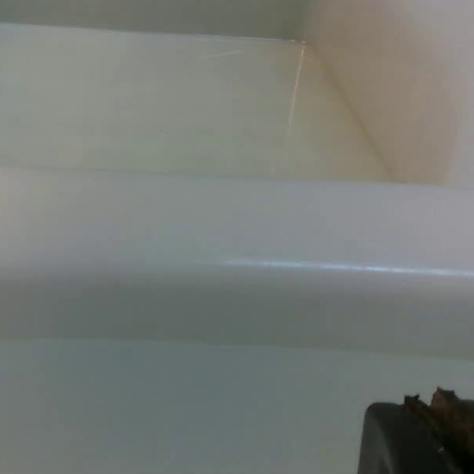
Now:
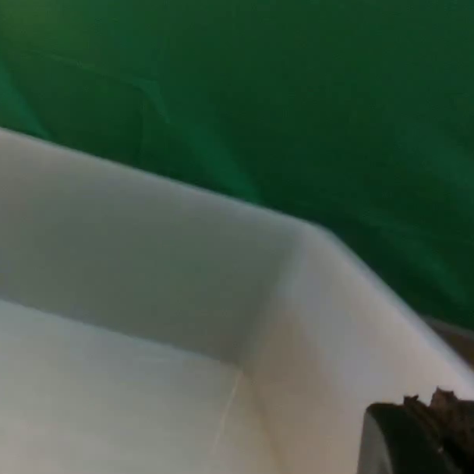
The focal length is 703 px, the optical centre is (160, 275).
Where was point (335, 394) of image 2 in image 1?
[417, 30]
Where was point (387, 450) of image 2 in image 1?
on the gripper
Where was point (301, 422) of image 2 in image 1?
[379, 77]
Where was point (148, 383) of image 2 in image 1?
[203, 77]
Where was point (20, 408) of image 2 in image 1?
[70, 125]
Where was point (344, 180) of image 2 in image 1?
out of view
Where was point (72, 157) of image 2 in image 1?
out of view
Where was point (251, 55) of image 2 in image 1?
out of view
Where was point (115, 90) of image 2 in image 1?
out of view
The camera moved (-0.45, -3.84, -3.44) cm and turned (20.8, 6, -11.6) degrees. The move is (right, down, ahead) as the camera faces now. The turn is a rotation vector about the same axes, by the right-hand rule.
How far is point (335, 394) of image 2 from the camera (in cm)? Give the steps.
In image 1: (417, 30)
Lens distortion: small
Corrected for the turn = (417, 30) rotated by (-20.8, -6, 11.6) degrees = (343, 341)
Parallax in y = 341 - 394 = -53 px
Pixels from centre = 341 - 275 = 66 px
Depth = (focal length * move down - pixels from centre * move ahead) / parallax = (703 * (-3.84) - 66 * (-3.44)) / (-53) = (-2699.52 - (-227.04)) / (-53) = -2472.48 / (-53) = 46.7 cm
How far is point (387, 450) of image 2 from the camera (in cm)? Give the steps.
In image 1: it moves with the camera, so can't triangulate
Depth by eye: about 9.9 cm
